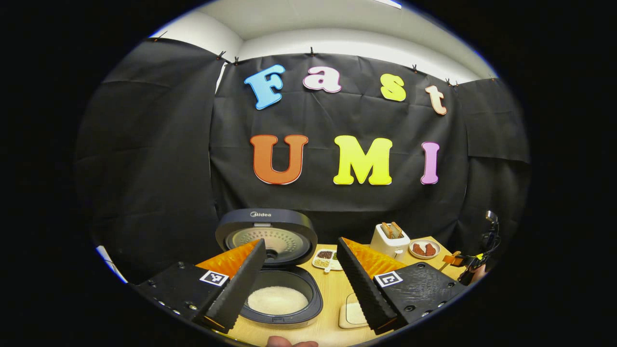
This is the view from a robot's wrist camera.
### Is the spot at (325, 120) nearer to the point the photo was taken from than the spot at (294, 237)? Answer yes or no.
no

### Taking depth into account, what's the distance between the spot at (317, 84) and the spot at (325, 120), in cm? Number only.
26.8

### depth of the spot at (383, 244)
Give it in cm. Number only.
49.6

### Depth of the spot at (204, 86) from the viewer, in cm? Number only.
60.7

